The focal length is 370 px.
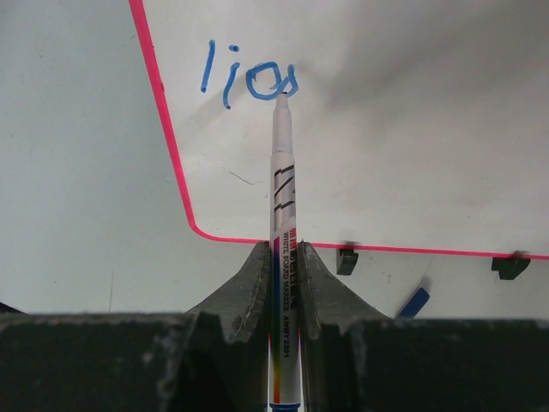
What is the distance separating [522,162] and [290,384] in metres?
0.208

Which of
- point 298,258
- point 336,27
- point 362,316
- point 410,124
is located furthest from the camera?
point 410,124

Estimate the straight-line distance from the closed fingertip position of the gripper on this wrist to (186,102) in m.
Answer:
0.103

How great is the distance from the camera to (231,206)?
10.97 inches

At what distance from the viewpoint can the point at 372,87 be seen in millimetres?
186

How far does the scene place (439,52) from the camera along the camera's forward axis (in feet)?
0.552

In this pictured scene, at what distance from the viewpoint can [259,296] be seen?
90 mm

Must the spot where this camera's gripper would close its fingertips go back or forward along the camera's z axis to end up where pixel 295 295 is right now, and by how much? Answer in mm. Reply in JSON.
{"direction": "back", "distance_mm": 33}

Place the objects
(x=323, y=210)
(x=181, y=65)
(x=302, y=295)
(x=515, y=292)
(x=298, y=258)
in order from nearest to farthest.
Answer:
1. (x=302, y=295)
2. (x=298, y=258)
3. (x=181, y=65)
4. (x=323, y=210)
5. (x=515, y=292)

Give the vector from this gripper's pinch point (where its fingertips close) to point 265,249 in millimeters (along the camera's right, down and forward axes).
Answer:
(-8, -3, -19)

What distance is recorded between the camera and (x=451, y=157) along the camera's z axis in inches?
8.84

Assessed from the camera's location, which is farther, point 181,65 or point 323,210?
point 323,210

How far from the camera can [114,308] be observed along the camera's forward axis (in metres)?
0.346

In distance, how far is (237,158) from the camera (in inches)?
9.21

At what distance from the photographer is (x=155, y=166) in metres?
0.331

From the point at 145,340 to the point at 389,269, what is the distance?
1.104 feet

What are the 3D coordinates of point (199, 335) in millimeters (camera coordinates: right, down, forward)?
(-8, 14, 41)

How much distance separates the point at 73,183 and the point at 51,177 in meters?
0.020

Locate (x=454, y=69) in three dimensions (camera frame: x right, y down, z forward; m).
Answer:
(0.087, -0.066, 0.175)

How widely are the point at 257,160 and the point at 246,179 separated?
0.072ft

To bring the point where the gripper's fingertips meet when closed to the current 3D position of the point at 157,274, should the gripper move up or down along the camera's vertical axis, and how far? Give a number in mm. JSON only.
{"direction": "down", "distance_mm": 45}

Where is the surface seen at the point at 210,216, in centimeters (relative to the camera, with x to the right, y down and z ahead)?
(-4.9, 0.8, 29.0)

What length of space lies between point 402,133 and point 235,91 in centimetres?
9.7

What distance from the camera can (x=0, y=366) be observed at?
0.032 meters

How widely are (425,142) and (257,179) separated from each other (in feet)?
0.356

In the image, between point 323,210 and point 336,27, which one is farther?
point 323,210

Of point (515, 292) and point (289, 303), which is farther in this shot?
point (515, 292)
